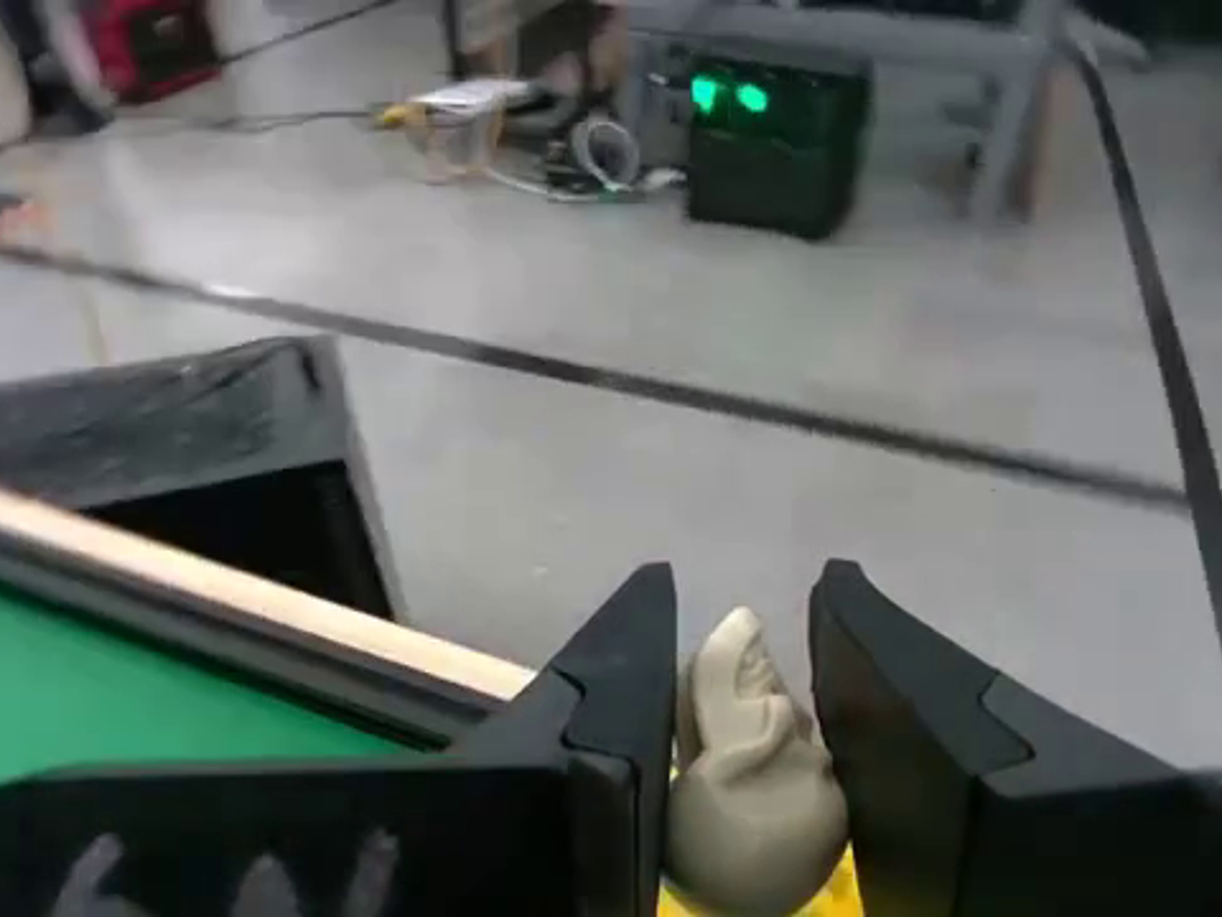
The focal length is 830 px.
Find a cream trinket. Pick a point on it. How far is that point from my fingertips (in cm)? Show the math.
Where the fingertips would meet: pixel (754, 599), depth ≈ 10.9 cm
Cream trinket: pixel (742, 739), depth ≈ 9.0 cm
Forward = object depth - fingertip depth = 9.0 - 10.9 = -1.9 cm
Right of the fingertips ≈ -0.3 cm
Down from the fingertips ≈ 1.2 cm
Distance = √(forward² + right² + down²) = √((-1.9)² + (-0.3)² + 1.2²) = 2.3 cm
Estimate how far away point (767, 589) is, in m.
1.61
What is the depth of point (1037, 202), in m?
3.33
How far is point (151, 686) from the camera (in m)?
0.30
